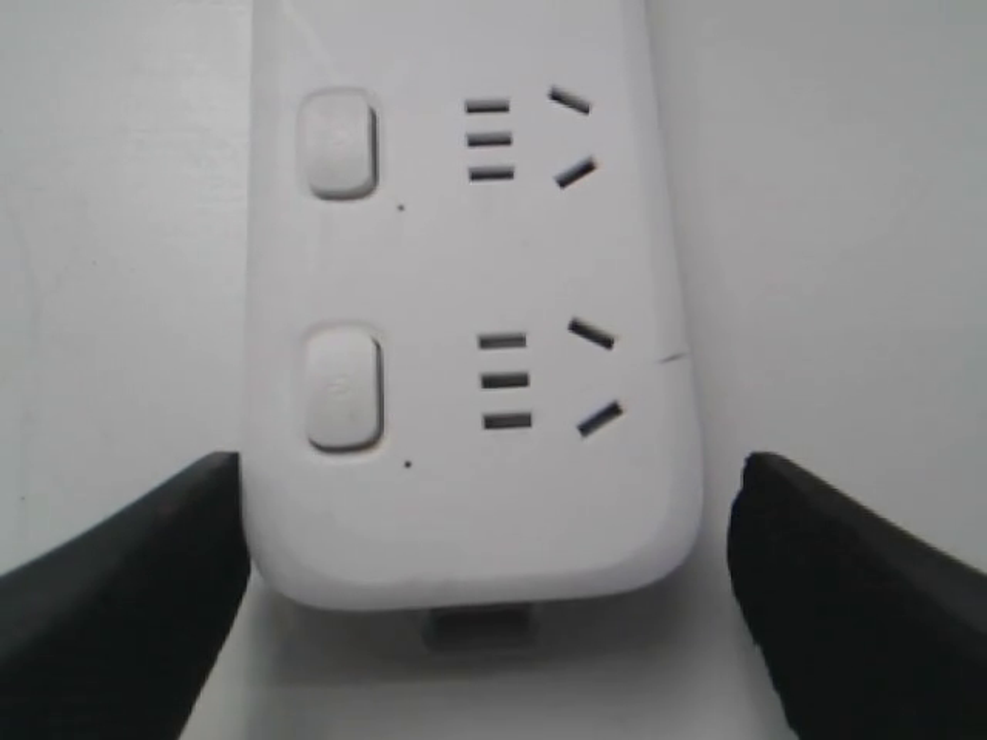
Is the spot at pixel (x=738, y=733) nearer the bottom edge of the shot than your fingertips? Yes.
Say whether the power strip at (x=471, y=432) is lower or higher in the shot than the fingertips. In the shot, the power strip at (x=471, y=432) appears higher than the fingertips.
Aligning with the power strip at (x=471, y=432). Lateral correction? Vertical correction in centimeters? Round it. About 0 centimeters to the left and 2 centimeters up.
